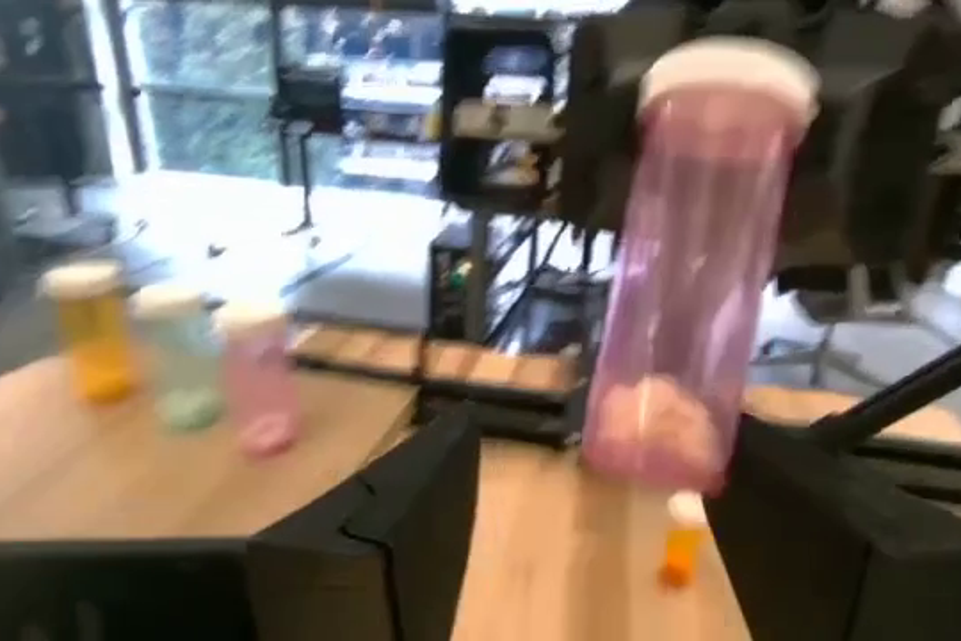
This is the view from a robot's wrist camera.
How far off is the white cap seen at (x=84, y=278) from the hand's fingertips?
About 247 mm from the white cap seen at (x=84, y=278).
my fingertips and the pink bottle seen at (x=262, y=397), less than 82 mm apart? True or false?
false
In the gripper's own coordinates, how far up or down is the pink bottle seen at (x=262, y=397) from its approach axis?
The up/down move of the end effector in its own frame that lines it up with the pink bottle seen at (x=262, y=397) is 52 mm down.
